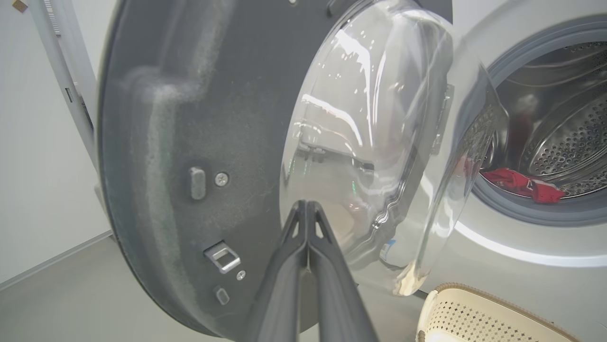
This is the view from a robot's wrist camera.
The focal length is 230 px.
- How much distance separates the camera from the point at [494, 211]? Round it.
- Roughly 44 cm.
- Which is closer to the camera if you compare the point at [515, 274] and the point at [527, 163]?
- It's the point at [515, 274].
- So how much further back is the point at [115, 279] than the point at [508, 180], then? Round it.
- Looks like 14 cm.
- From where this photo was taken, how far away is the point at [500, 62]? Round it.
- Depth: 35 cm.
